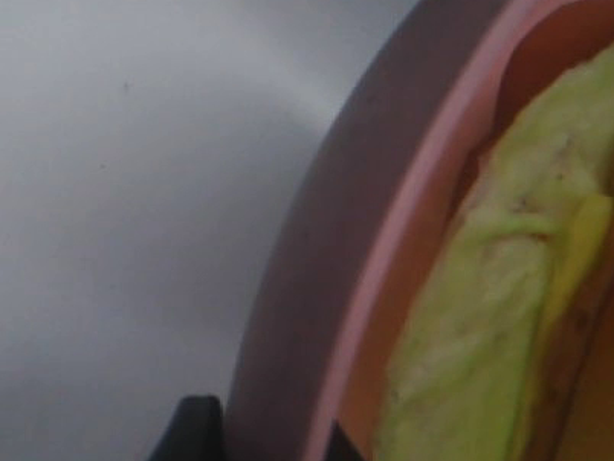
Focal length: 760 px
how far away is the surface at (32, 412) from the camera in this shot
Spell it out. twenty-six centimetres
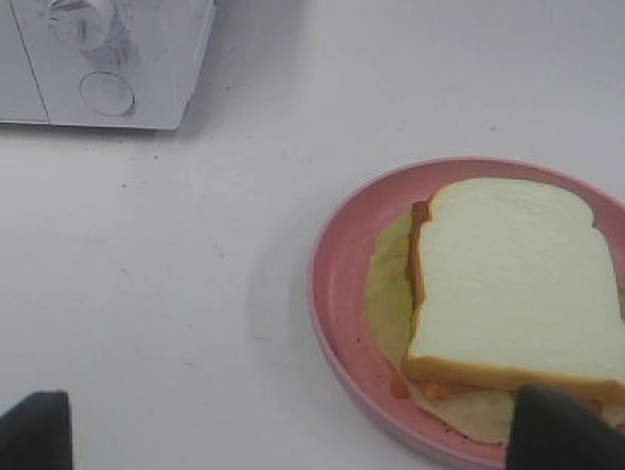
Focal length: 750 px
how far away is the surface at (207, 452) from the camera in this shot
Spell it out. thirty-eight centimetres
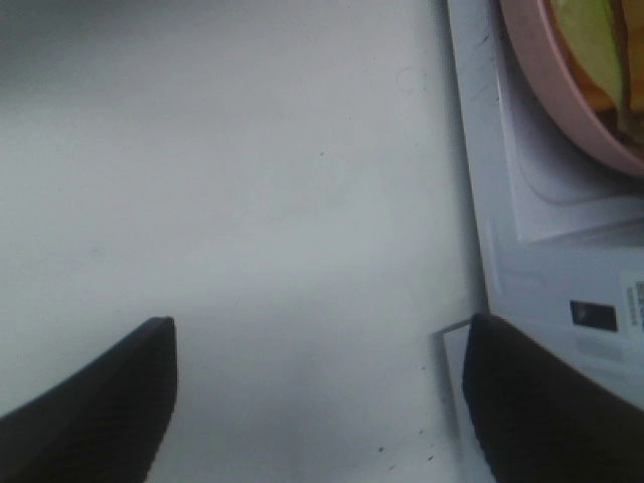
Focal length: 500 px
how far away is the surface at (64, 207) from the camera in this shot
Spell it out. twenty-two centimetres
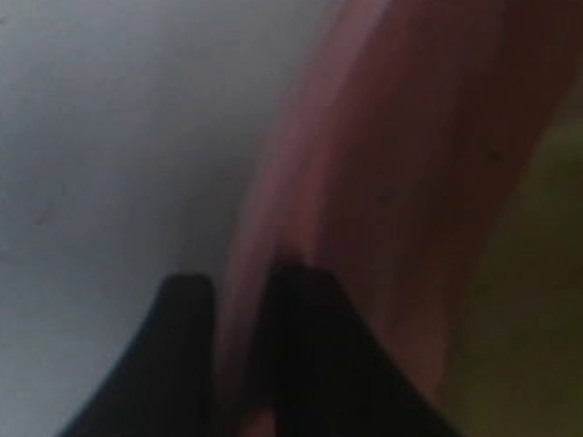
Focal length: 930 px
how far away is the surface at (125, 28) from the camera in this shot
Spell it out. twelve centimetres
